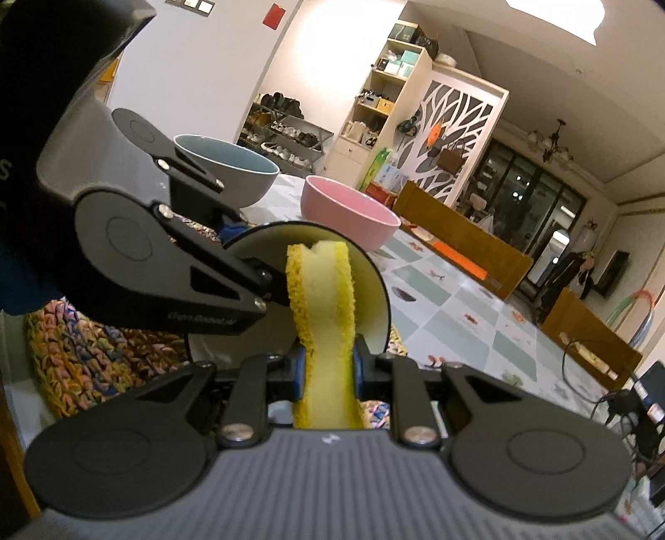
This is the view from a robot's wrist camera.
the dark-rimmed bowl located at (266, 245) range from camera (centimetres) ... 16
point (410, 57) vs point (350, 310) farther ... point (410, 57)
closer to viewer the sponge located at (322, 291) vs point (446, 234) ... sponge located at (322, 291)
